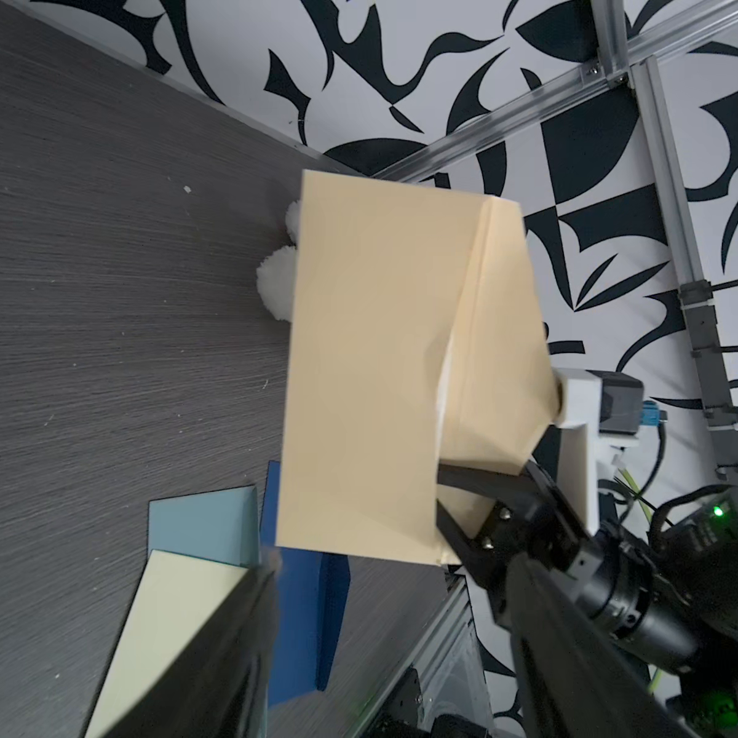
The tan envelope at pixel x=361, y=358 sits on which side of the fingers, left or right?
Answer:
left
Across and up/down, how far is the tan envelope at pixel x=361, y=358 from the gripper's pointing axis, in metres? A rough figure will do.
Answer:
0.01 metres to the left, 0.02 metres down
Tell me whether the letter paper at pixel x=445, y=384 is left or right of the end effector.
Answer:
right
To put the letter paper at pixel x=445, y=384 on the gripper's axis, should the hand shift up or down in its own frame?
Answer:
down
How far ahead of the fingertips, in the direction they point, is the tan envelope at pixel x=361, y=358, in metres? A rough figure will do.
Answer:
approximately 0.15 metres
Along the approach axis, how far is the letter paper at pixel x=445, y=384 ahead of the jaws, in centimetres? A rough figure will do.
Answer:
approximately 14 centimetres
